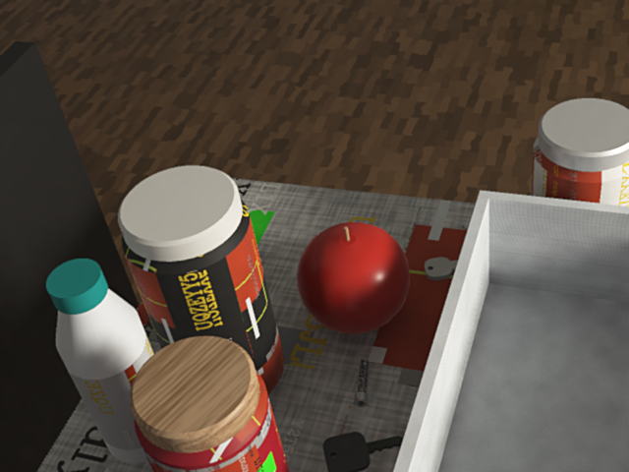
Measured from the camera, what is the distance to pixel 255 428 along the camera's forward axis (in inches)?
16.32

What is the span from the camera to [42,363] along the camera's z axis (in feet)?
2.589

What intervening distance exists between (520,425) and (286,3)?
2.445 meters

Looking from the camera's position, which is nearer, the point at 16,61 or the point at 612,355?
the point at 612,355

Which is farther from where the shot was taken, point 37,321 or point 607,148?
point 37,321

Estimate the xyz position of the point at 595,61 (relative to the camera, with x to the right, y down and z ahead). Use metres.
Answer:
(0.751, -0.467, 2.318)

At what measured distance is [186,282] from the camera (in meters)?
0.476

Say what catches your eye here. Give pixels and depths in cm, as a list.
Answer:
- bolt (362,384): 55.6 cm

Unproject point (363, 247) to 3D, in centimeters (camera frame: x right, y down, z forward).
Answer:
(3.1, 0.7, 56.0)

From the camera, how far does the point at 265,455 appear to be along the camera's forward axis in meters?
0.430

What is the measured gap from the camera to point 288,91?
241.1 centimetres

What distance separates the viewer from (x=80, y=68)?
2668 millimetres

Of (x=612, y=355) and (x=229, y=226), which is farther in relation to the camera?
(x=612, y=355)

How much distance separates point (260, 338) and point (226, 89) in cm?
200.0

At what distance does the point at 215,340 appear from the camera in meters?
0.434

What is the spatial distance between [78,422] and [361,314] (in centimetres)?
20.1

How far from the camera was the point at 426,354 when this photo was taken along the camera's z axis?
1.891 ft

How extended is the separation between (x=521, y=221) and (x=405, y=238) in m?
0.118
